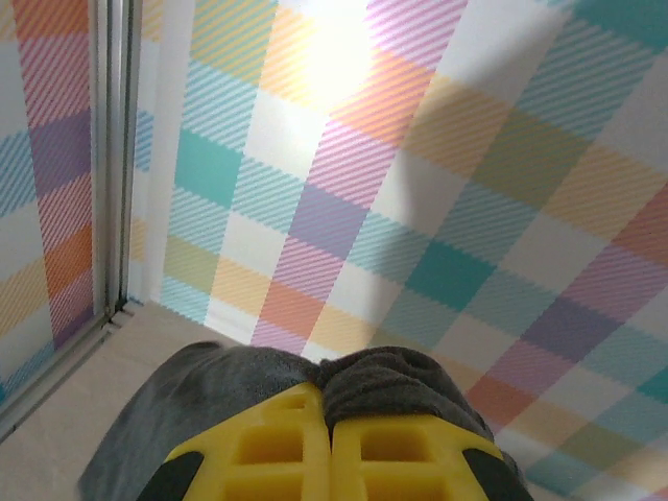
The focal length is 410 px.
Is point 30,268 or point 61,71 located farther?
point 30,268

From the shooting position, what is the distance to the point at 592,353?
1.787 feet

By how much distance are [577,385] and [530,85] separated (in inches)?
16.94

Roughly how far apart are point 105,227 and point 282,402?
61.8cm

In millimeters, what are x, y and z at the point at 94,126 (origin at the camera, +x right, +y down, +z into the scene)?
(-287, -154, 499)

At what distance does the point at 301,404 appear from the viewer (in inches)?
3.16

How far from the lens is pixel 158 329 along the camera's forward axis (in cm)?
67.5

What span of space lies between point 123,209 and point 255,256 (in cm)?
20.6

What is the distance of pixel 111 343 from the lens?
0.628 meters

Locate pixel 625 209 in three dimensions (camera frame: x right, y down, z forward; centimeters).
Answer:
(31.9, -4.6, 43.4)

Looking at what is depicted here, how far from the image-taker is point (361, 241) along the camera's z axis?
1.775 ft

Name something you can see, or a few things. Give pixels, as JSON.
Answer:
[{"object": "t-shirt", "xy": [262, 381]}]

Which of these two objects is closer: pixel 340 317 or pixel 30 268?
pixel 30 268

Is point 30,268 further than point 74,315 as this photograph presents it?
No

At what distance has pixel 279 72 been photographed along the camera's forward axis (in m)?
0.449

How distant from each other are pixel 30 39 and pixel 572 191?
55.6 centimetres

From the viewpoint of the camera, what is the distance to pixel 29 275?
1.674ft

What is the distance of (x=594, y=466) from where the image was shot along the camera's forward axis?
0.656 m
